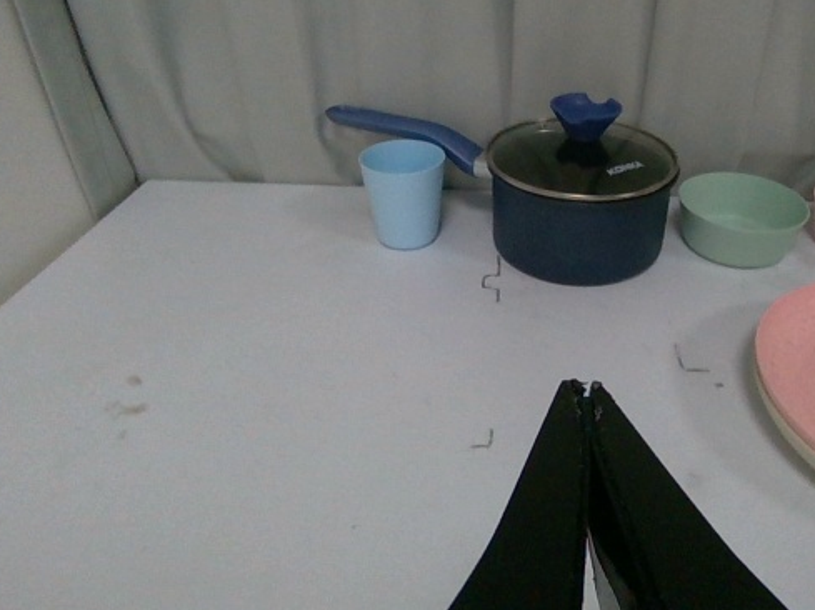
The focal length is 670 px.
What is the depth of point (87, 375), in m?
0.48
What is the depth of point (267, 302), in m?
0.55
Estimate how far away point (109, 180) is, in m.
0.67
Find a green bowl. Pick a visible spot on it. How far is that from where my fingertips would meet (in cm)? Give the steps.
Where the fingertips would meet: pixel (566, 386), depth ≈ 10.2 cm
Green bowl: pixel (765, 210), depth ≈ 65.7 cm
Ahead = object depth - fingertip depth = 65.7 - 10.2 = 55.5 cm
Right of the fingertips ≈ 24.6 cm
Down from the fingertips ≈ -5.7 cm
Distance = sqrt(ahead^2 + right^2 + down^2) = sqrt(55.5^2 + 24.6^2 + (-5.7)^2) = 61.0 cm
